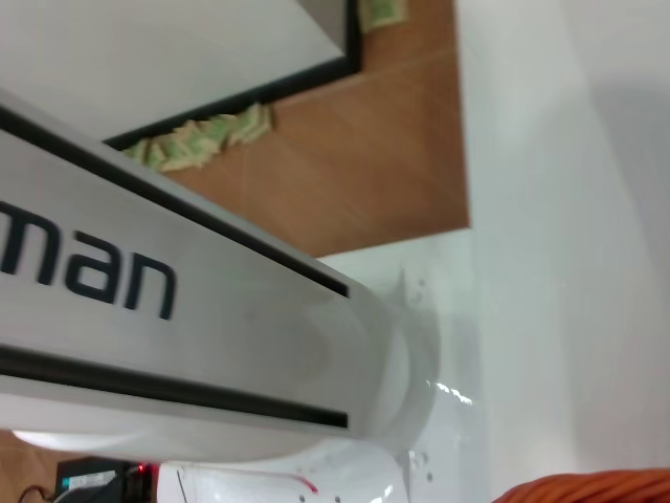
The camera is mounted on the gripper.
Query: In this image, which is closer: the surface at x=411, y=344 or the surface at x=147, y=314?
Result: surface at x=147, y=314
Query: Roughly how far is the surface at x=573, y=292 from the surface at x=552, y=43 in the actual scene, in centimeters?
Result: 15.1
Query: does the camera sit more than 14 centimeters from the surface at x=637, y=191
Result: Yes.
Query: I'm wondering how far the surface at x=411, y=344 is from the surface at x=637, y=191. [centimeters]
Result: 21.6
